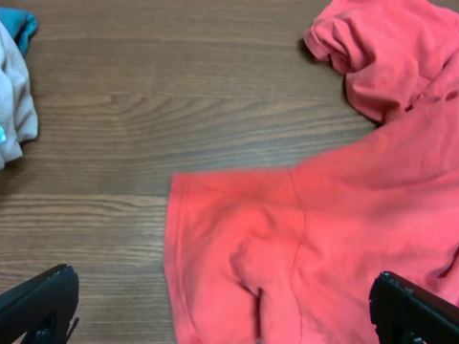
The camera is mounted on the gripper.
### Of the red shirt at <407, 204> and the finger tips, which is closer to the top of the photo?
the red shirt at <407, 204>

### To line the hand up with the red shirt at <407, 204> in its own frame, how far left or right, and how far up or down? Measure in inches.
8.0 inches to the right and 4.5 inches down

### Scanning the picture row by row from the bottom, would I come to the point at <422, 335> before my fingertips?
yes

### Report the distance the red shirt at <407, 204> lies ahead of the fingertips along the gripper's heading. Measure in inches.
8.9 inches

